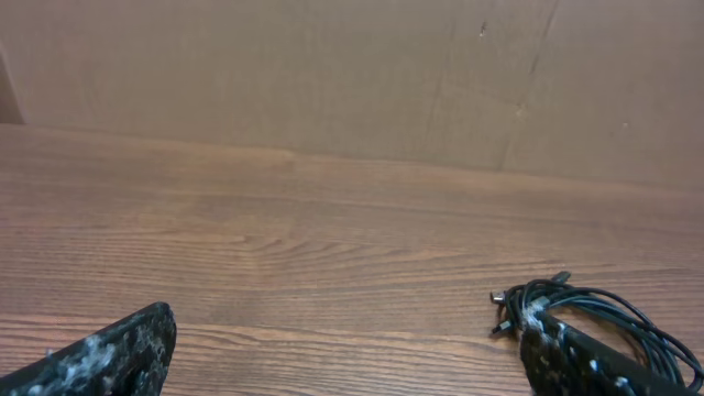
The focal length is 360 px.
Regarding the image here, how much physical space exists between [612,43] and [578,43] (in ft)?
0.178

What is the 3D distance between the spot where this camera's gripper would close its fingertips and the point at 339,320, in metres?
0.227

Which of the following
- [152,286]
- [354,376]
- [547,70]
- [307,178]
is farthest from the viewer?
[547,70]

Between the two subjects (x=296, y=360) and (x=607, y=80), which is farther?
(x=607, y=80)

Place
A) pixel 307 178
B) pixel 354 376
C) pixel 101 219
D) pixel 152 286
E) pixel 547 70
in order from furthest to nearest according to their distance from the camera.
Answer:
1. pixel 547 70
2. pixel 307 178
3. pixel 101 219
4. pixel 152 286
5. pixel 354 376

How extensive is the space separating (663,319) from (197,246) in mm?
482

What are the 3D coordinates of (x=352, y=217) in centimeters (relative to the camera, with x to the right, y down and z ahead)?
(0.0, 2.3, 45.4)

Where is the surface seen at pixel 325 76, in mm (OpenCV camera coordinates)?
(-43, -191, 558)

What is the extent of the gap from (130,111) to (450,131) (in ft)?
1.728

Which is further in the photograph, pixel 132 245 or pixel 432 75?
pixel 432 75

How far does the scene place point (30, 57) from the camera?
20.77 inches

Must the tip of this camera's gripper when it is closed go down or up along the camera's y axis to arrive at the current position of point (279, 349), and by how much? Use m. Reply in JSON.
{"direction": "down", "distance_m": 0.084}

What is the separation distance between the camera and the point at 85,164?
492 mm

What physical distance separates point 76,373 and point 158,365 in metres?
0.028

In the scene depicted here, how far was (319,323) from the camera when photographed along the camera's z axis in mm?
304

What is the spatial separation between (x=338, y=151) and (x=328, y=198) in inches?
5.97

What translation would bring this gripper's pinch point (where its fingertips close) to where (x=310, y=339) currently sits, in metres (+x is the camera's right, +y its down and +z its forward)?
(-0.033, 0.080, 0.195)

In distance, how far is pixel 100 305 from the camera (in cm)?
29.4

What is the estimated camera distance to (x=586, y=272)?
1.343 ft

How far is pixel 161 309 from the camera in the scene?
0.291ft

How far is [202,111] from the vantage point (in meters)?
0.576

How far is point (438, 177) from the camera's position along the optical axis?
1.926ft

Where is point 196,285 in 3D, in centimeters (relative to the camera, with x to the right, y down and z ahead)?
(-14.3, 7.9, 32.5)

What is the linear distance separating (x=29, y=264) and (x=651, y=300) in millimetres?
621

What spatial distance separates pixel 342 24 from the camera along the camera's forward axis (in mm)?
524

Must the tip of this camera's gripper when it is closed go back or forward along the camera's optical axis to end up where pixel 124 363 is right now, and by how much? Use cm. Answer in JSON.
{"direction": "back", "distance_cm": 2.0}

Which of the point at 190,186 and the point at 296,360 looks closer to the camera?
the point at 296,360
